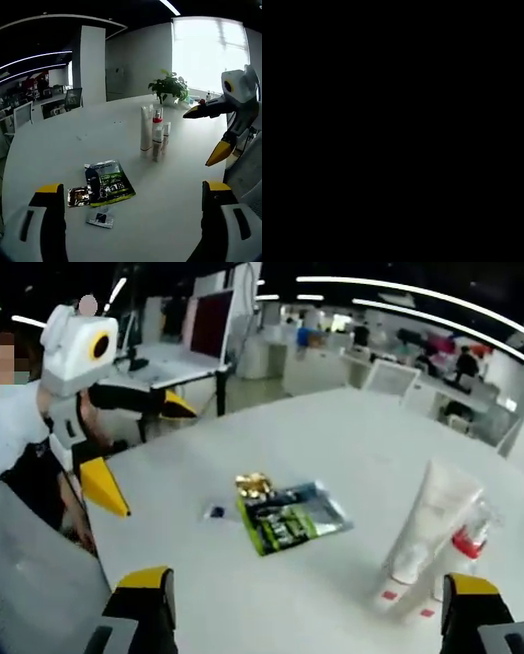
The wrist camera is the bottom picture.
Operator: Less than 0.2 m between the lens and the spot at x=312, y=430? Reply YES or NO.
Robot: NO
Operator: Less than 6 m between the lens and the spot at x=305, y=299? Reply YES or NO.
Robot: YES
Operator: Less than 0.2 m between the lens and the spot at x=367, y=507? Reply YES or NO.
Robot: NO
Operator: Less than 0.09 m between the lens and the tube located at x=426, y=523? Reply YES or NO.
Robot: NO
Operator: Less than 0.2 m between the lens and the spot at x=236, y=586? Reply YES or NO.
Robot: NO
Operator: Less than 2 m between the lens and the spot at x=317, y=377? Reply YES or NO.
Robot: NO
